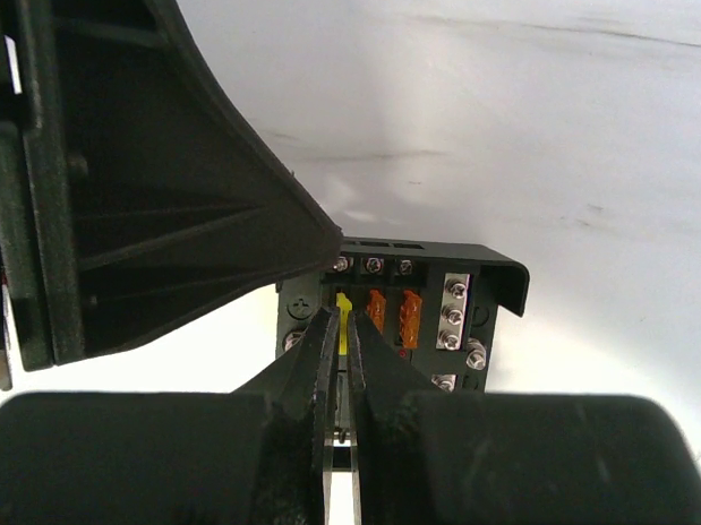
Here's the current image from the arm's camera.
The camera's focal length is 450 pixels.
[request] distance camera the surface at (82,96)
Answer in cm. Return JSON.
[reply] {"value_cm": 7.4}
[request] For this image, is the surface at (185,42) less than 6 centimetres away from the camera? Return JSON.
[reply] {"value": false}
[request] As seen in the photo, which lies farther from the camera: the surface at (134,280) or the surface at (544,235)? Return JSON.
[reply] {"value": "surface at (544,235)"}
